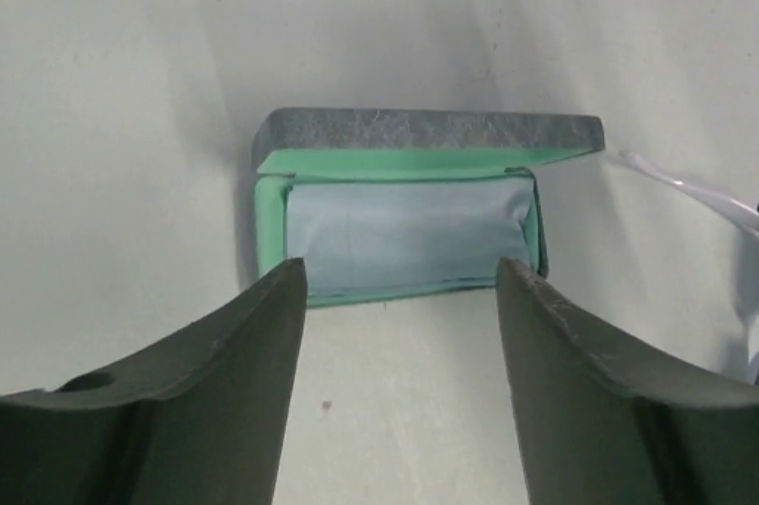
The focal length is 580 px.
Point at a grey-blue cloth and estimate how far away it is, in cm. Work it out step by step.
Location: (379, 240)
Opposite edges: (288, 243), (524, 234)
Span in pixels = sqrt((524 - 288)**2 + (243 - 234)**2) = 236 px
Physical span ~ 13.4 cm
Distance = focal length * physical span / span in pixels = 580 * 13.4 / 236 = 32.9 cm
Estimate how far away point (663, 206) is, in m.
0.388
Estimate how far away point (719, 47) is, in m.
0.441
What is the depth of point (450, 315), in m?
0.316
